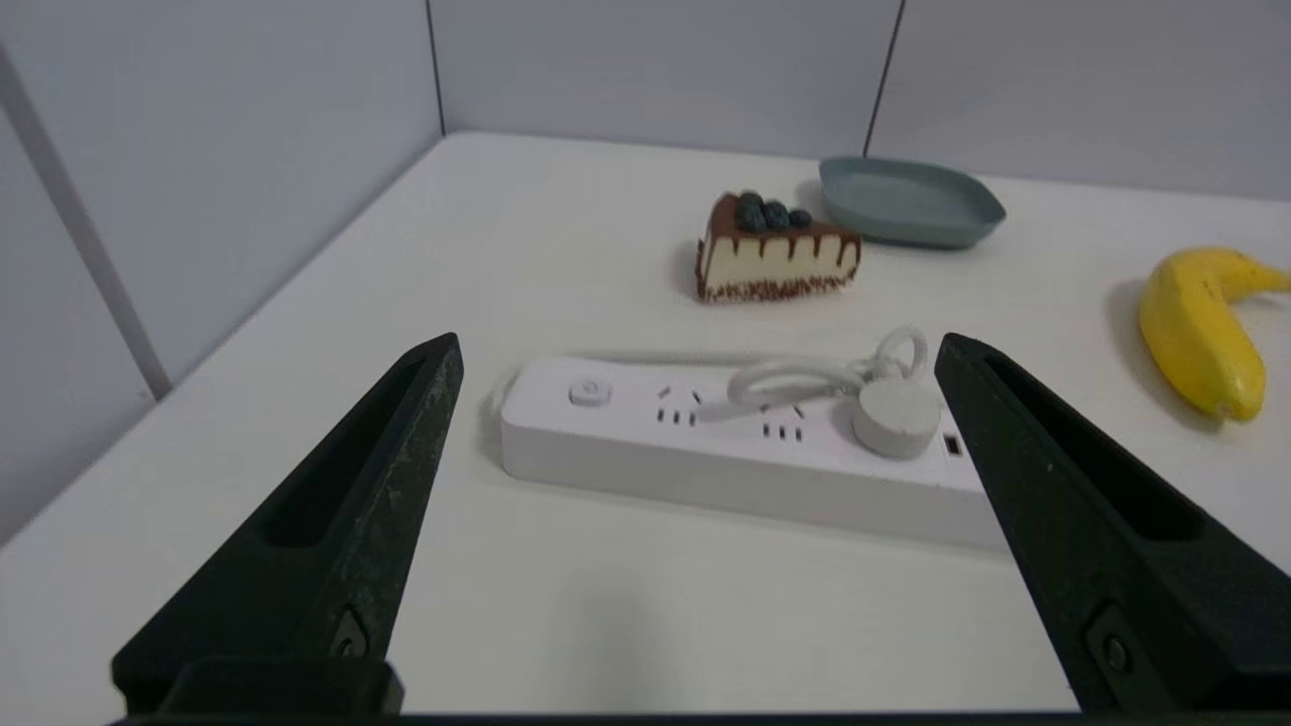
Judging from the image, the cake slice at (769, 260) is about 9.6cm long.
